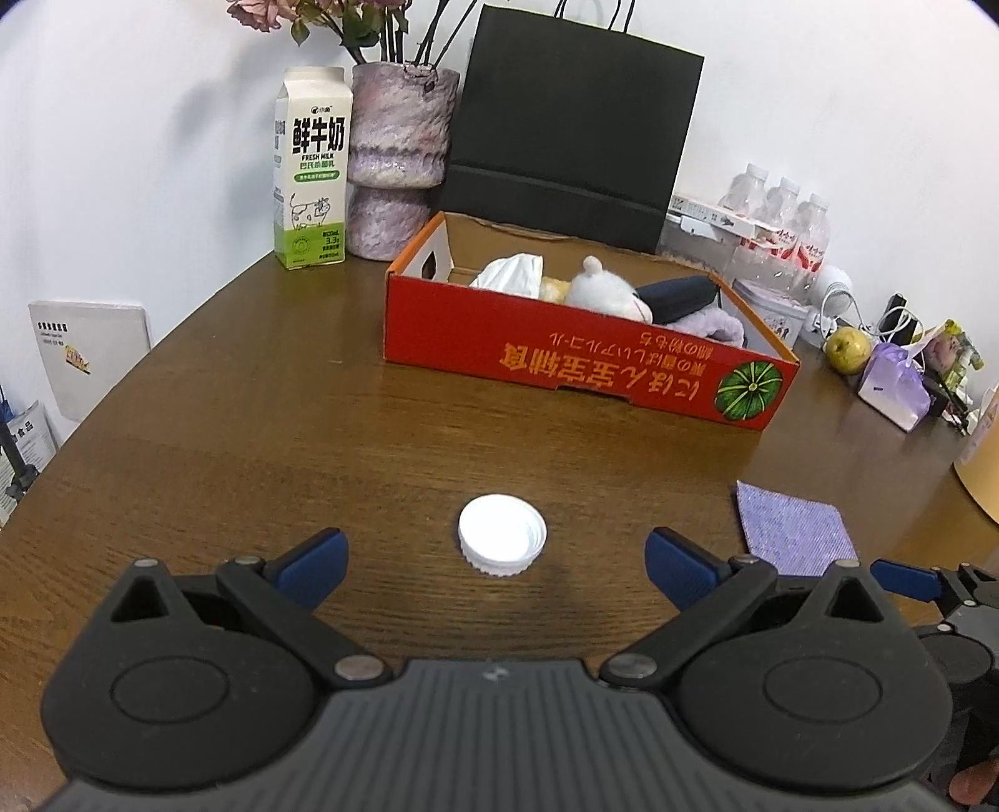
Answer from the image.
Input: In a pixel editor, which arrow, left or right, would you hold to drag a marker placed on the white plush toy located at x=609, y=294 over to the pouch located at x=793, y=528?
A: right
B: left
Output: A
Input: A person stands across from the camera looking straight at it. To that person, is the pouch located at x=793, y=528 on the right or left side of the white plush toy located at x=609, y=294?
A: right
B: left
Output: B
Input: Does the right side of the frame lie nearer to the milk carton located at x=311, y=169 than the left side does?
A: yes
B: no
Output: B
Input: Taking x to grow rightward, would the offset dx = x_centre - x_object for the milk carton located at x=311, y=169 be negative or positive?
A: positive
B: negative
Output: A
